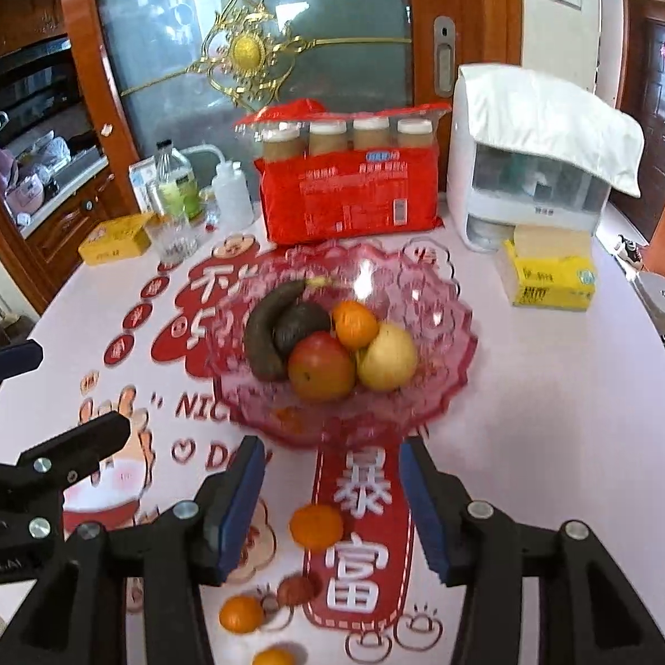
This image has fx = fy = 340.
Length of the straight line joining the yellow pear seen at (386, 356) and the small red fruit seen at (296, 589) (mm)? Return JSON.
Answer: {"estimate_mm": 220}
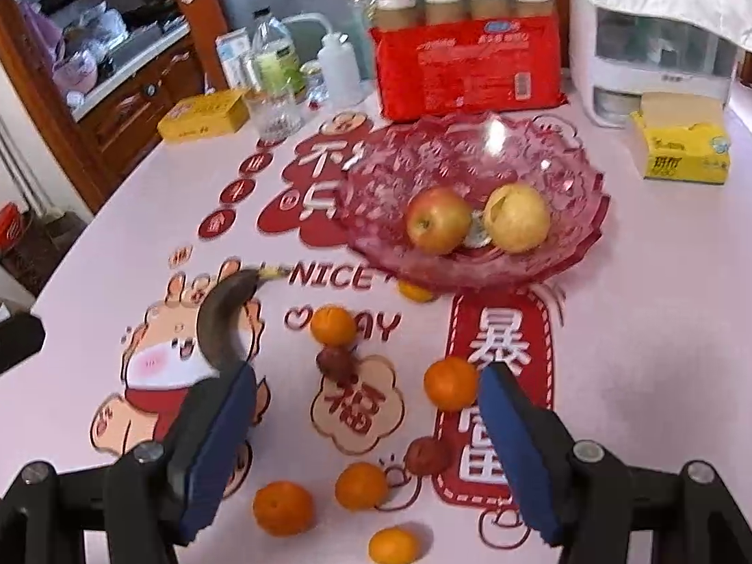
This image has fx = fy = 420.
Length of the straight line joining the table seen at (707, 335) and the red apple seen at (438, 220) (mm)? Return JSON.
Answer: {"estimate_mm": 292}
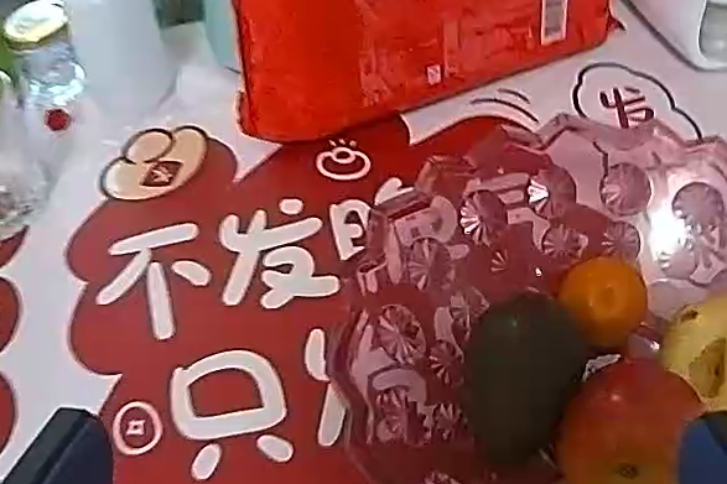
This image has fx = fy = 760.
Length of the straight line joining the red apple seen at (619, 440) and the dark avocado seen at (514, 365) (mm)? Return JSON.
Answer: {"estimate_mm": 56}
